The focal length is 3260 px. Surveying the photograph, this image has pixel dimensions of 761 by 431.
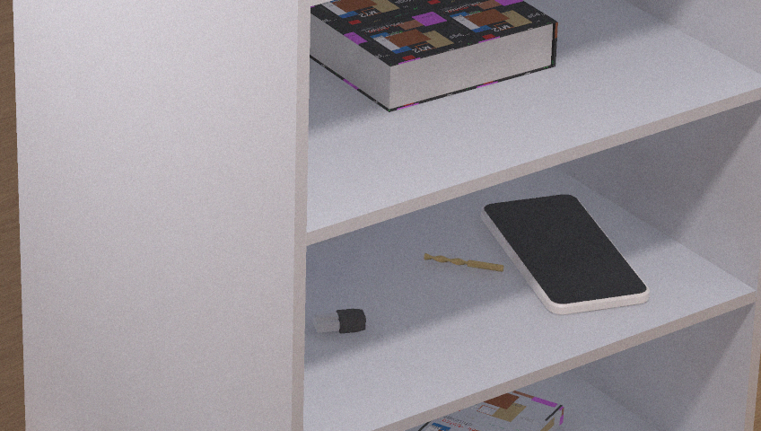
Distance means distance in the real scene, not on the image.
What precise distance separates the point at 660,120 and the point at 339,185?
223 millimetres

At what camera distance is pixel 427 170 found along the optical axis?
77.45 inches

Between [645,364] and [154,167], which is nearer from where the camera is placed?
[154,167]

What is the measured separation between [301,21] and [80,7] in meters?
0.25

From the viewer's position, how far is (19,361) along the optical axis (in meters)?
3.86

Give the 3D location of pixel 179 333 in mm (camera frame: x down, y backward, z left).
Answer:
(74, -2033, 125)

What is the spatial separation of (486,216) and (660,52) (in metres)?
0.18

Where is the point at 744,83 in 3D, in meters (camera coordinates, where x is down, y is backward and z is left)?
(-0.084, -2.084, -0.233)

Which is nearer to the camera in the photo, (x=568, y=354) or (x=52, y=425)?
(x=568, y=354)

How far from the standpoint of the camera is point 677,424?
2270 millimetres

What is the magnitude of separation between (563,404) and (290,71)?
55.2 centimetres

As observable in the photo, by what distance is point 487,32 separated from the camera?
2.06 metres

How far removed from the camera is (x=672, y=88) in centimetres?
207.6

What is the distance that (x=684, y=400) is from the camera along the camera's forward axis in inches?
88.84

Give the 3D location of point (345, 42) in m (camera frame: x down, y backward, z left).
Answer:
(-0.109, -2.062, 0.022)

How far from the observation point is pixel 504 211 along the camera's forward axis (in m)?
2.23

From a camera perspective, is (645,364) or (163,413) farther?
(645,364)

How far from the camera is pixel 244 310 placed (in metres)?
1.96

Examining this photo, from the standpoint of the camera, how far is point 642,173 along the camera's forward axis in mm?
2227

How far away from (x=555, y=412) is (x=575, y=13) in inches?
11.57

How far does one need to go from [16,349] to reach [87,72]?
6.168 ft
